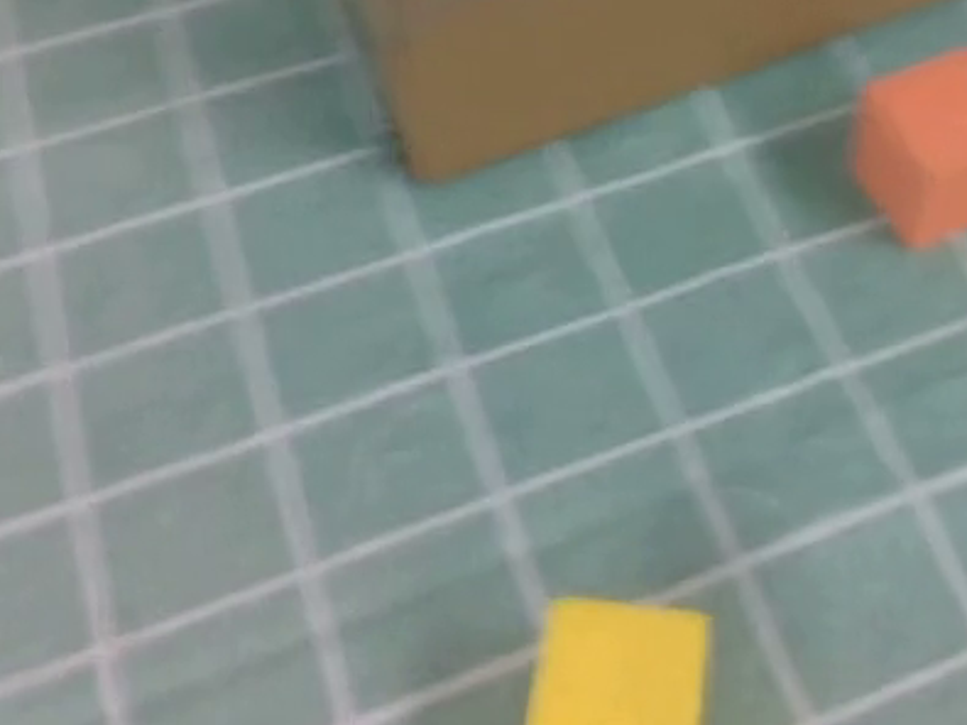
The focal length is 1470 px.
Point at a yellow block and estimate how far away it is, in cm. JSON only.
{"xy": [618, 672], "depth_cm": 31.3}
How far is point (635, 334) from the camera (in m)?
0.405
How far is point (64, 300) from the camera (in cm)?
41.9
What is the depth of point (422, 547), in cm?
37.0
